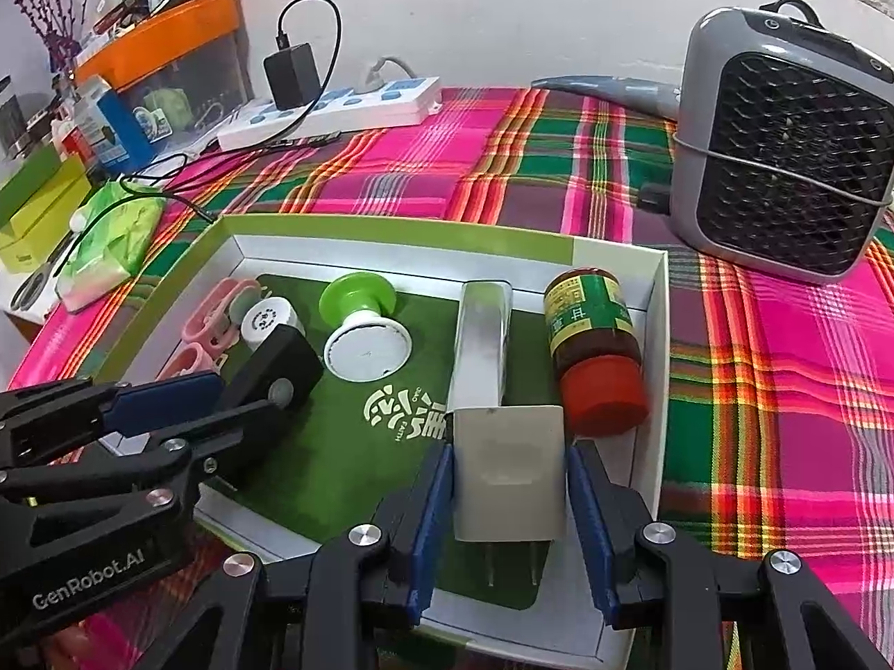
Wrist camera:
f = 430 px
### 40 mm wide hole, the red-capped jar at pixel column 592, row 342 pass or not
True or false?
true

